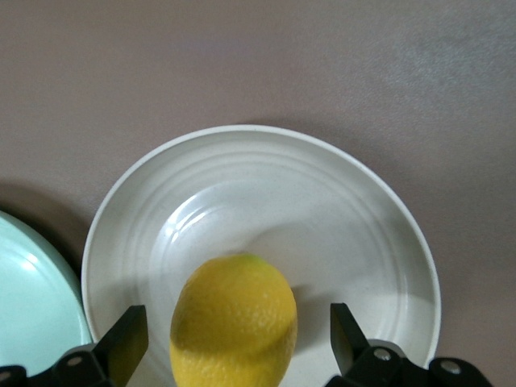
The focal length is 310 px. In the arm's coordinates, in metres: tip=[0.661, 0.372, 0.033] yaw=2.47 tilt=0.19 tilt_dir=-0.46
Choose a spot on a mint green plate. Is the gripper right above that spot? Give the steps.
Mint green plate: at (32, 299)
Spot straight below the gripper: (239, 308)
Offset right in the picture: about -0.158 m
Offset up in the picture: about -0.021 m (measured parallel to the ground, though from here the point appears above the landing spot)
Picture right, in the arm's axes = (cos(yaw), sin(yaw)) = (cos(2.47), sin(2.47)) = (-0.783, 0.622)
Picture up, in the arm's axes = (-sin(yaw), cos(yaw)) = (-0.622, -0.783)
Move = offset right * picture right + offset up * picture up = -0.158 * (-0.783, 0.622) + (-0.021) * (-0.622, -0.783) = (0.137, -0.082) m
Target = tip + move = (0.661, 0.372) + (0.137, -0.082) = (0.798, 0.290) m
Length of the move = sqrt(0.137^2 + (-0.082)^2) = 0.160 m
Lined up (within 0.02 m)? 0.160 >= 0.02, so no
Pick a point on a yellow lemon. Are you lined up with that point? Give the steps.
Yellow lemon: at (235, 323)
Spot straight below the gripper: (239, 308)
Offset right in the picture: about 0.006 m
Offset up in the picture: about 0.010 m (measured parallel to the ground, though from here the point appears below the landing spot)
Picture right, in the arm's axes = (cos(yaw), sin(yaw)) = (cos(2.47), sin(2.47)) = (-0.783, 0.622)
Picture up, in the arm's axes = (-sin(yaw), cos(yaw)) = (-0.622, -0.783)
Move = offset right * picture right + offset up * picture up = 0.006 * (-0.783, 0.622) + 0.010 * (-0.622, -0.783) = (-0.011, -0.004) m
Target = tip + move = (0.661, 0.372) + (-0.011, -0.004) = (0.650, 0.368) m
Length of the move = sqrt((-0.011)^2 + (-0.004)^2) = 0.012 m
Lined up (within 0.02 m)? 0.012 < 0.02, so yes
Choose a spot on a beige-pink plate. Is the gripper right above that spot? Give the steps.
Beige-pink plate: at (322, 210)
Spot straight below the gripper: (239, 308)
Offset right in the picture: about 0.042 m
Offset up in the picture: about 0.049 m
Picture right, in the arm's axes = (cos(yaw), sin(yaw)) = (cos(2.47), sin(2.47)) = (-0.783, 0.622)
Picture up, in the arm's axes = (-sin(yaw), cos(yaw)) = (-0.622, -0.783)
Move = offset right * picture right + offset up * picture up = 0.042 * (-0.783, 0.622) + 0.049 * (-0.622, -0.783) = (-0.063, -0.012) m
Target = tip + move = (0.661, 0.372) + (-0.063, -0.012) = (0.598, 0.360) m
Length of the move = sqrt((-0.063)^2 + (-0.012)^2) = 0.064 m
Lined up (within 0.02 m)? 0.064 >= 0.02, so no
